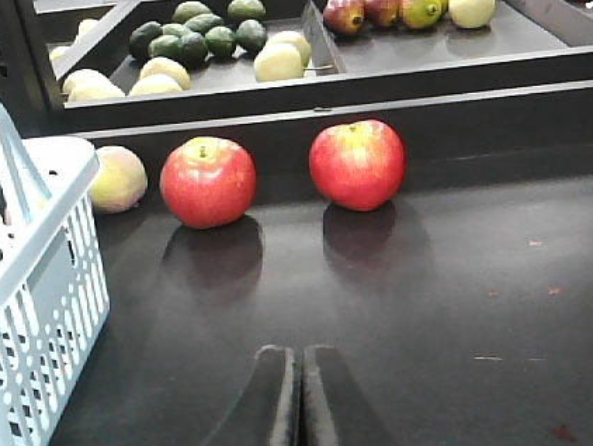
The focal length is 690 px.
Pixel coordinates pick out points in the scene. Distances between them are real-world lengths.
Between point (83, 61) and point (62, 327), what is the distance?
79.1 centimetres

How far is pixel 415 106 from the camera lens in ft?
2.587

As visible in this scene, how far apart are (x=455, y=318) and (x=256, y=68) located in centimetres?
62.2

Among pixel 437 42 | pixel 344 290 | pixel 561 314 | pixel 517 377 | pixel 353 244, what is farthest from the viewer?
pixel 437 42

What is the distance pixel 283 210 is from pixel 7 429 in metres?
0.398

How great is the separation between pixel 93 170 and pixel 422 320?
0.912 ft

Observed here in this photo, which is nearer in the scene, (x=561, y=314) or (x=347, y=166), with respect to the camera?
(x=561, y=314)

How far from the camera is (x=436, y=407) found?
0.464 meters

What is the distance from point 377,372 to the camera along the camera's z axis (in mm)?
502

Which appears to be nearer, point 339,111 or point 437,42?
point 339,111

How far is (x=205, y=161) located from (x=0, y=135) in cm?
29.8

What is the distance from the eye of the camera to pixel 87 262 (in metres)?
0.544

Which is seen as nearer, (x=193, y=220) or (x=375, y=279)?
(x=375, y=279)

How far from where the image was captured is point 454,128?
2.632 feet

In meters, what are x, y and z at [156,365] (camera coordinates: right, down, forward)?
(-0.108, 0.110, 0.539)

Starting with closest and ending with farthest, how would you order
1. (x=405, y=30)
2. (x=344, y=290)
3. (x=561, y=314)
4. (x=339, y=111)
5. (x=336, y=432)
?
1. (x=336, y=432)
2. (x=561, y=314)
3. (x=344, y=290)
4. (x=339, y=111)
5. (x=405, y=30)

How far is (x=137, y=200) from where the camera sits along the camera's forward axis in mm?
791

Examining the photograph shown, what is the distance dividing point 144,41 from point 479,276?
0.939 meters

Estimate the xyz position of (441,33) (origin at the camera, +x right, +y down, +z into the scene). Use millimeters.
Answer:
(273, -358, 1315)

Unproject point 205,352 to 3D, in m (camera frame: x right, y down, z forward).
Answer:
(-0.071, 0.102, 0.547)

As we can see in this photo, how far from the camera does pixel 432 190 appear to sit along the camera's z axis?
29.70 inches

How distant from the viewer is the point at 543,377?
47.7cm

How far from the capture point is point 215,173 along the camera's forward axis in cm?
68.6
